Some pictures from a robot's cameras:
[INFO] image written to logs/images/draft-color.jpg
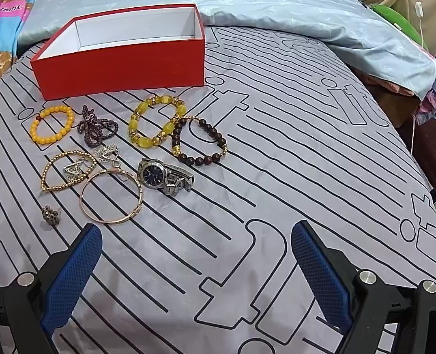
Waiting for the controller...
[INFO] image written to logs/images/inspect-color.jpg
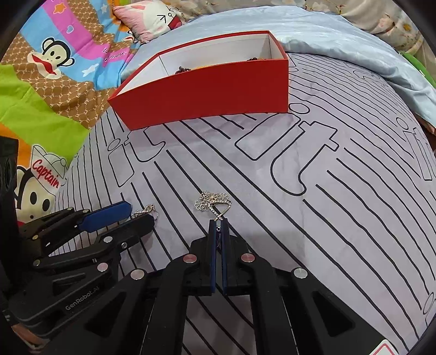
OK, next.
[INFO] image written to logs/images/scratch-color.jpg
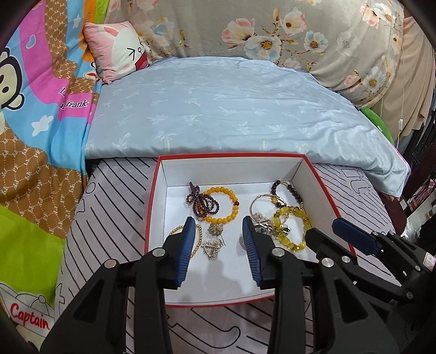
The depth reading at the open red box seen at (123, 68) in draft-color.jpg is 26.9 cm.
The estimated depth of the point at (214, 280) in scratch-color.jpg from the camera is 17.5 cm.
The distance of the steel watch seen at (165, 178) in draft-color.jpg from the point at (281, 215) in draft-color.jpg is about 10.4 cm.
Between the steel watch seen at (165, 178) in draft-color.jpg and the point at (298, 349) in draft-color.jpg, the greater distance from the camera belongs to the steel watch seen at (165, 178) in draft-color.jpg.
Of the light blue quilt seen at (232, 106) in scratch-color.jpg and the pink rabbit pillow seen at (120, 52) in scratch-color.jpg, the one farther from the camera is the pink rabbit pillow.
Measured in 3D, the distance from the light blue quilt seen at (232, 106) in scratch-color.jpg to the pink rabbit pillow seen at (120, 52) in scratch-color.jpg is 61.0 cm.
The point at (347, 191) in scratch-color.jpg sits 28.5 cm from the camera.
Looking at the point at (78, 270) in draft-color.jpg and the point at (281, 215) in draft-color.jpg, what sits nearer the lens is the point at (78, 270) in draft-color.jpg.
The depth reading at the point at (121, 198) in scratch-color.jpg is 23.8 cm.
